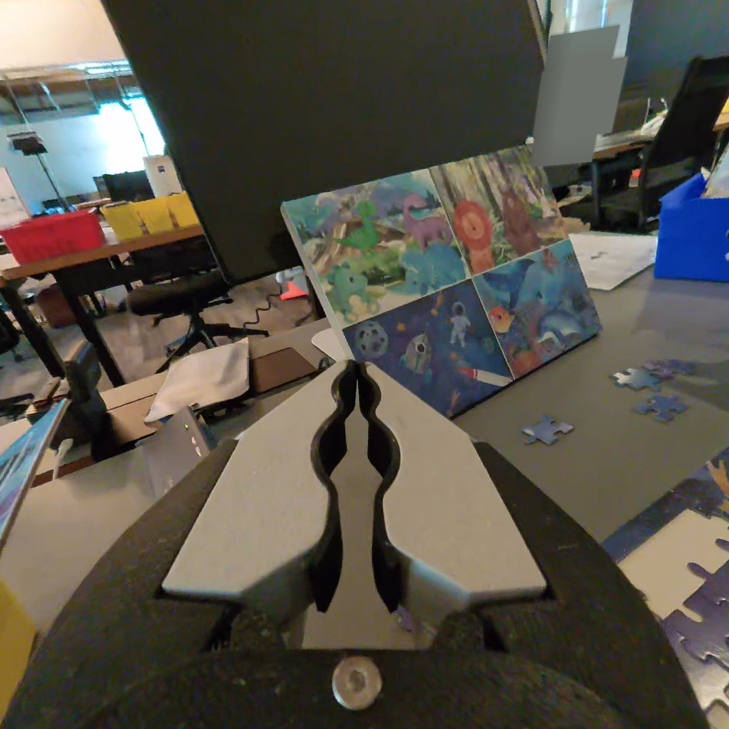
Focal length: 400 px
The distance from the camera to pixel (157, 441) is 0.352 metres.
A straight line from pixel (58, 110) to pixel (698, 126) would be 6.271 metres long.
In this photo, of pixel (2, 406) and pixel (497, 528), the more distant one is pixel (2, 406).
From the lens, pixel (376, 253) is about 0.359 metres away.
